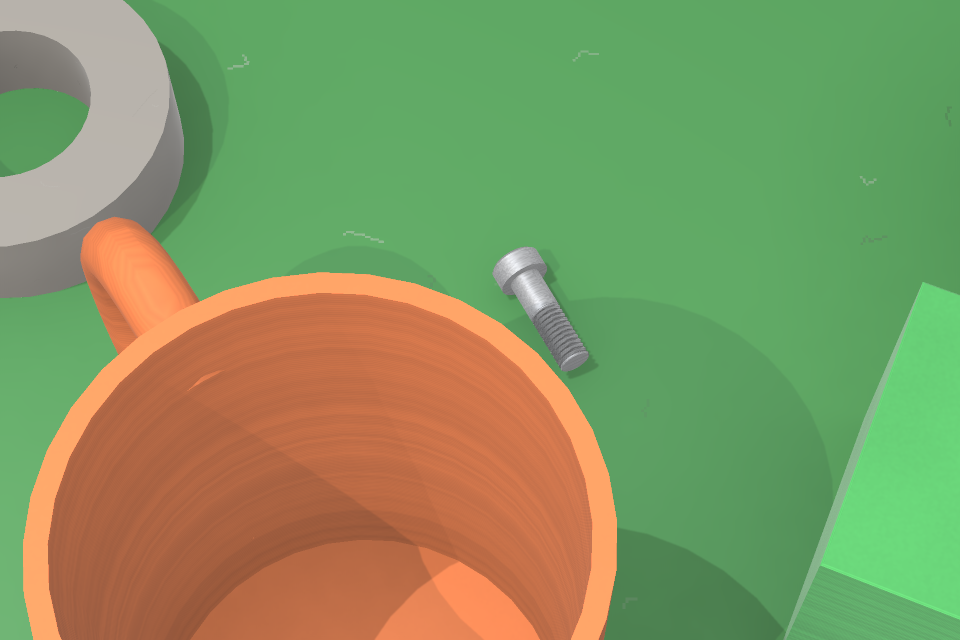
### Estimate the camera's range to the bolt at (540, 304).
About 0.344 m

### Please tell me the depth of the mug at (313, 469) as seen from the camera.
About 0.297 m

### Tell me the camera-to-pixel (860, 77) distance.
About 0.375 m

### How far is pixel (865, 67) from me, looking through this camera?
About 0.376 m

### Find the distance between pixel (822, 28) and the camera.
About 0.380 m

